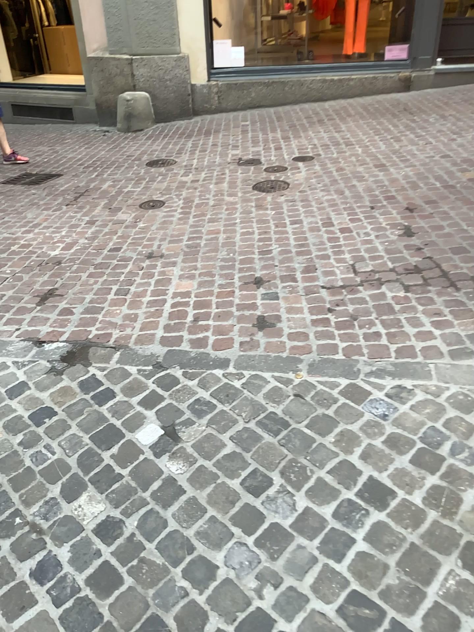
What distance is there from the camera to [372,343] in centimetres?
219

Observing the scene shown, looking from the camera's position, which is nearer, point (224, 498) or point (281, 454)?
point (224, 498)

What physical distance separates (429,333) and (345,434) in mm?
697

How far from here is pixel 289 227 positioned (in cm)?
336

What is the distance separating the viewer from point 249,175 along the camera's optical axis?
4.39 metres

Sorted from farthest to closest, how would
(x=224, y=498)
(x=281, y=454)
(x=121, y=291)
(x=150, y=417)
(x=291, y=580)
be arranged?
(x=121, y=291)
(x=150, y=417)
(x=281, y=454)
(x=224, y=498)
(x=291, y=580)

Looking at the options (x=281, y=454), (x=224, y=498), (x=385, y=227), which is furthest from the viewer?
(x=385, y=227)

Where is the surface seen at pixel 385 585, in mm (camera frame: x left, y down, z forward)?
(-387, 717, 1359)

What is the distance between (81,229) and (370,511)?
111 inches

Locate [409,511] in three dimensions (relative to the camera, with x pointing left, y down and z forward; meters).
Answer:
(-0.51, 0.59, 1.53)

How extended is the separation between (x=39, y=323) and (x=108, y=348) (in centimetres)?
46

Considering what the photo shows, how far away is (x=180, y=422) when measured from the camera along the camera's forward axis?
1.90 meters

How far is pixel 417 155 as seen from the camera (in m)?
4.44

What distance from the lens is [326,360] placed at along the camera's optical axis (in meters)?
2.12

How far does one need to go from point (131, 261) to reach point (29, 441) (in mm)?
1429

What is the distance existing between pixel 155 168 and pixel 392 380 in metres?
3.58

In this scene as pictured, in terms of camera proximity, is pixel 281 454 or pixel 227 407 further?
pixel 227 407

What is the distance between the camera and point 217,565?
1.45 meters

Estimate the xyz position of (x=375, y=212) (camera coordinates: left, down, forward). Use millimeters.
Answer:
(-916, -637, 3439)

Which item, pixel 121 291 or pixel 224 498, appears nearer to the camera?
pixel 224 498

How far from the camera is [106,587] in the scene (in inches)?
56.3

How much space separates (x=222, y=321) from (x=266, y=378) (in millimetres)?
479

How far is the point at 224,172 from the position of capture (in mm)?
4516
